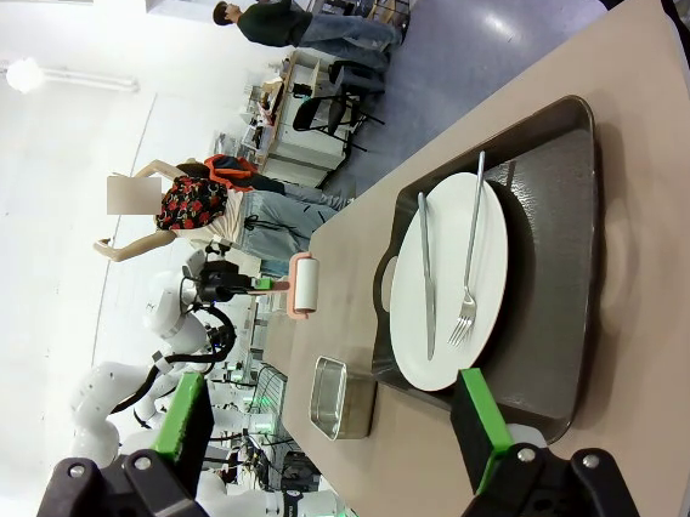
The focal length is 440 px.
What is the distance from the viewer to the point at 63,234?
3658mm

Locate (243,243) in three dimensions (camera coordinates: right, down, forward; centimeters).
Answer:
(-47.0, -7.1, 200.7)

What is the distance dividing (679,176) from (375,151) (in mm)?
3223

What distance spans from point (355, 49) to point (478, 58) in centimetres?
139.7

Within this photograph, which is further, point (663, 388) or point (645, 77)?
point (645, 77)

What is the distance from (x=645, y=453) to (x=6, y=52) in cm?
527.4

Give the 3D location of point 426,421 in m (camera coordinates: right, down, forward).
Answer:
(0.100, 0.198, 0.506)

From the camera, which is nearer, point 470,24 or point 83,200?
point 470,24

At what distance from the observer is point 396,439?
56.5cm

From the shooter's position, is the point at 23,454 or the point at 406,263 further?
the point at 23,454

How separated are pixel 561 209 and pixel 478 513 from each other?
334 mm

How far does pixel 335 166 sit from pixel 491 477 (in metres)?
4.491

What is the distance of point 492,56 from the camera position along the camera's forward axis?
1.887 metres

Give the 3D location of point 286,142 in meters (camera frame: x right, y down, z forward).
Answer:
(-0.556, -1.099, 4.057)

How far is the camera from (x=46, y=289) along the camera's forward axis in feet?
11.713

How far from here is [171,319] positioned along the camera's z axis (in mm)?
917

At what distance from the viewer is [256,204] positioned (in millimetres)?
1951

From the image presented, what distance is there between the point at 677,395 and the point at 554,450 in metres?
0.122

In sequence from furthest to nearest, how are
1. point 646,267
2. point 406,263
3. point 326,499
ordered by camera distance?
point 326,499
point 406,263
point 646,267

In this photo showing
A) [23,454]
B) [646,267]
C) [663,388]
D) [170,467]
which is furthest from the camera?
[23,454]

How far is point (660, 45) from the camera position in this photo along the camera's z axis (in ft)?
0.856

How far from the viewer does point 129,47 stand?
3.484 meters

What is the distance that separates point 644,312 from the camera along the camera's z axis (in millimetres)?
259
